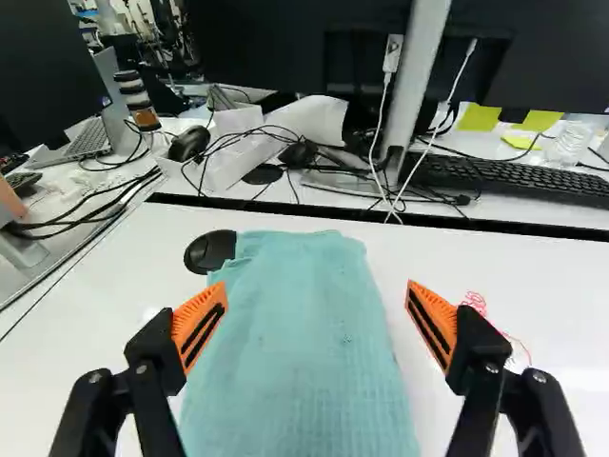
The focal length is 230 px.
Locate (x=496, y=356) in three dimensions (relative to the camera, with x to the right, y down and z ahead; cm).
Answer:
(8.5, 5.5, 10.3)

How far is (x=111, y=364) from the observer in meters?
0.224

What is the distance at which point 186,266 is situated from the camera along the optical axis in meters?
0.315

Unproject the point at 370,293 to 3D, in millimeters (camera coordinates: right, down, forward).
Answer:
(69, 67, 270)

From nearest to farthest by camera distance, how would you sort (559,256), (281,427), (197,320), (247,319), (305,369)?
(197,320) < (281,427) < (305,369) < (247,319) < (559,256)

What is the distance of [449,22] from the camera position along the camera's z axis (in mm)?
311

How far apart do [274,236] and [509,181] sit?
1.431 feet

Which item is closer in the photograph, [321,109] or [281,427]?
[281,427]

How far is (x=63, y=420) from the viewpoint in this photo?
8.3 cm

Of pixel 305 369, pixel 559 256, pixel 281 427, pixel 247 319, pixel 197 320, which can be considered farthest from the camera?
pixel 559 256

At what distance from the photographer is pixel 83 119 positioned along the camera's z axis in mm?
492

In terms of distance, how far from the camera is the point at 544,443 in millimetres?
76

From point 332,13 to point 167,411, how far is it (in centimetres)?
45.1

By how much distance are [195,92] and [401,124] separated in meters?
4.351

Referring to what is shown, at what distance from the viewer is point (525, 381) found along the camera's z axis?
10.0 centimetres

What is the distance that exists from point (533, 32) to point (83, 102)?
843mm

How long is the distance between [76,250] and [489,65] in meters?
0.740

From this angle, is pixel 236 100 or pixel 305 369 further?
pixel 236 100

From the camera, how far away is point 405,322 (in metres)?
0.258

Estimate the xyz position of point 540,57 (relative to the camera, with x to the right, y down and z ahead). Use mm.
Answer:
(344, -272, 326)

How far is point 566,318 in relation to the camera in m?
0.259

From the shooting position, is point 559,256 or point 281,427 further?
point 559,256

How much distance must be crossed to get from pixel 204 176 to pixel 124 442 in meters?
0.364
